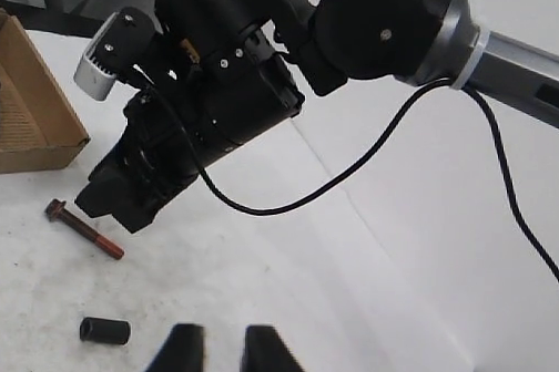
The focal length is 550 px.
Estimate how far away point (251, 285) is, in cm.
57.0
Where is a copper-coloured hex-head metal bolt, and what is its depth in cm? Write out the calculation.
Location: (57, 213)
Edge pixels: (50, 205), (117, 259)
Apparent size = √((117 - 50)² + (259 - 205)²) = 86 px
Real size ≈ 7.2 cm
Depth = focal length · real size / apparent size = 550 · 7.2 / 86 = 46.0 cm
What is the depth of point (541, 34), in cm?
64.7
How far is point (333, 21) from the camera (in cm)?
33.2
